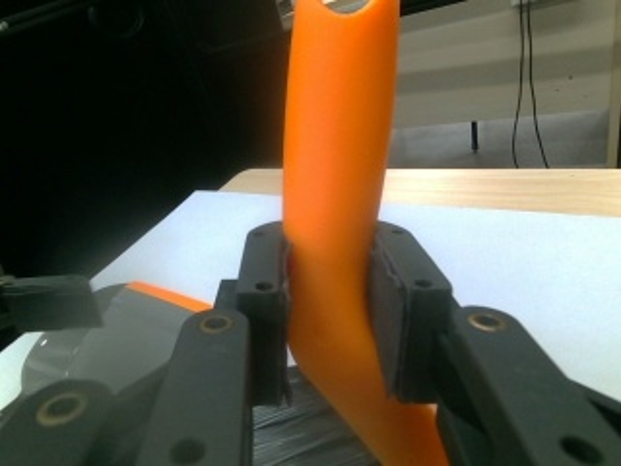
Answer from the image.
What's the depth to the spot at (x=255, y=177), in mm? Close to 645 mm.
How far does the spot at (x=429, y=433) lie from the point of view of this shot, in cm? The camera is 8.7 cm from the spot at (x=429, y=433).
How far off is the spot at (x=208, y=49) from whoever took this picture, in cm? I'd say 131.8 cm.
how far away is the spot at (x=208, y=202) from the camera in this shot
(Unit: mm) 581 mm, roughly.
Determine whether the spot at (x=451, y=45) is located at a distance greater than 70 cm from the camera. yes
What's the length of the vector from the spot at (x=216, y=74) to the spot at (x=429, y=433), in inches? Around 55.9 in.
